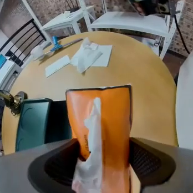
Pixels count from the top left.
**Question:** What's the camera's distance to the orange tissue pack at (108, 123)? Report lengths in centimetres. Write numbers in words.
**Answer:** Seven centimetres.

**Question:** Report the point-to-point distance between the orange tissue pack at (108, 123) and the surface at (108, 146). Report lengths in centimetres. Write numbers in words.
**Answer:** Two centimetres.

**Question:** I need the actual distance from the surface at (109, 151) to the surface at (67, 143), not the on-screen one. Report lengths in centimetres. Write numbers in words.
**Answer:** Four centimetres.

